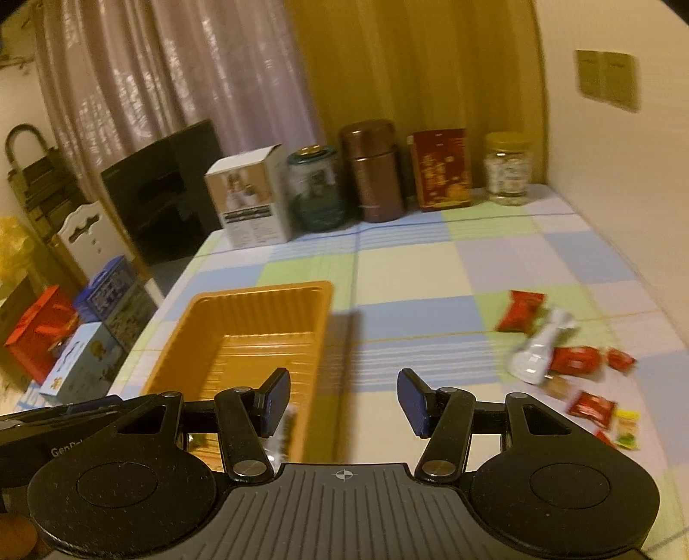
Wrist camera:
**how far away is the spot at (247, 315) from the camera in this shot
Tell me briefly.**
About 17.6 inches.

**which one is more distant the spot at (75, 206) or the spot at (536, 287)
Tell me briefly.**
That's the spot at (75, 206).

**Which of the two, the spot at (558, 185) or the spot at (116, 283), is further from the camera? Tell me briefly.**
The spot at (116, 283), I'd say.

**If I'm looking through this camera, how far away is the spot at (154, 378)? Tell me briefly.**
Estimated at 13.1 inches.

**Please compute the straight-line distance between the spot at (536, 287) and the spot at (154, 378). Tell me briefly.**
~20.6 inches

